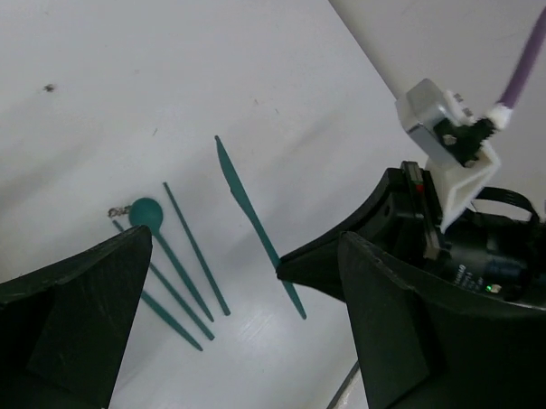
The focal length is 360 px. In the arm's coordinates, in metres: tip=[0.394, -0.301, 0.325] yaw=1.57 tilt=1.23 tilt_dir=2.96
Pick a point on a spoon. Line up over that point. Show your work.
Spoon: pixel (146, 212)
Where the gripper would land: (130, 278)
Error right in the image ~ 0.008 m
Error up in the image ~ 0.077 m
Image right, in the arm's axes = (cos(yaw), sin(yaw)) = (cos(1.57), sin(1.57)) = (0.001, 1.000)
Image up, in the arm's axes = (-sin(yaw), cos(yaw)) = (-1.000, 0.001)
Move = error right * image right + error up * image up = 0.008 * (0.001, 1.000) + 0.077 * (-1.000, 0.001) = (-0.077, 0.008) m
Goal = tip + move = (0.394, -0.301) + (-0.077, 0.008) = (0.317, -0.293) m
Distance to move = sqrt((-0.077)**2 + 0.008**2) = 0.077 m
Lined up already (within 0.02 m)? 0.077 >= 0.02, so no
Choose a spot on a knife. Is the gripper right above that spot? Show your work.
Knife: pixel (231, 178)
Where the gripper would land: (130, 278)
Error right in the image ~ 0.121 m
Error up in the image ~ 0.143 m
Image right, in the arm's axes = (cos(yaw), sin(yaw)) = (cos(1.57), sin(1.57)) = (0.001, 1.000)
Image up, in the arm's axes = (-sin(yaw), cos(yaw)) = (-1.000, 0.001)
Move = error right * image right + error up * image up = 0.121 * (0.001, 1.000) + 0.143 * (-1.000, 0.001) = (-0.143, 0.121) m
Goal = tip + move = (0.394, -0.301) + (-0.143, 0.121) = (0.251, -0.180) m
Distance to move = sqrt((-0.143)**2 + 0.121**2) = 0.187 m
Lined up (within 0.02 m)? 0.187 >= 0.02, so no
